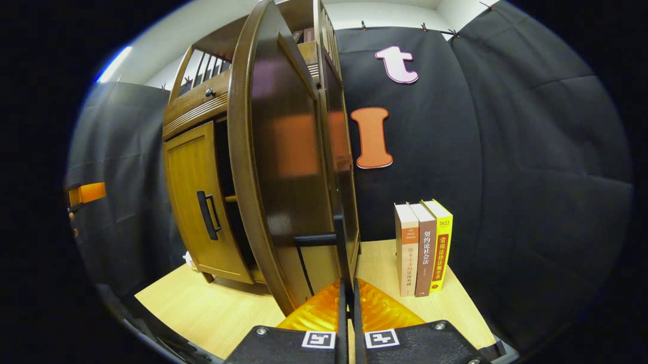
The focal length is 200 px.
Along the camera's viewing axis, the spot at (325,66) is 38.7 cm out.
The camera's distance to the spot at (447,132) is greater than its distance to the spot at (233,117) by 70.5 cm.
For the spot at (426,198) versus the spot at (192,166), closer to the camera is the spot at (192,166).
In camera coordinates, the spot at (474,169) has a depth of 77.8 cm.
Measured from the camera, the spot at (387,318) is 7.2 cm away.
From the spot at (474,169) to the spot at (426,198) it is 32.7 cm.
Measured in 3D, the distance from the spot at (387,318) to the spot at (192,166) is 60.4 cm.
